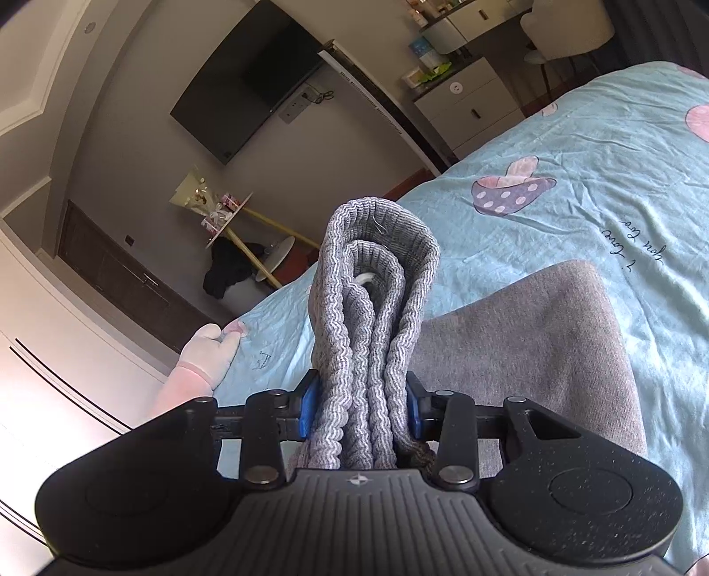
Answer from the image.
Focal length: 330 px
the point at column 398, row 432 distance from lens - 4.0 inches
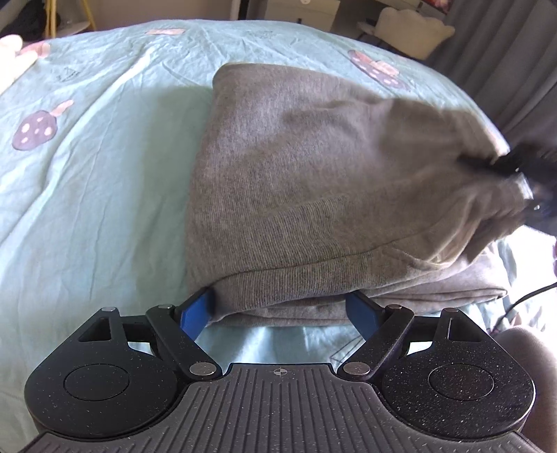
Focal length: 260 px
the point at column 234, row 254 distance from lens - 5.4 inches
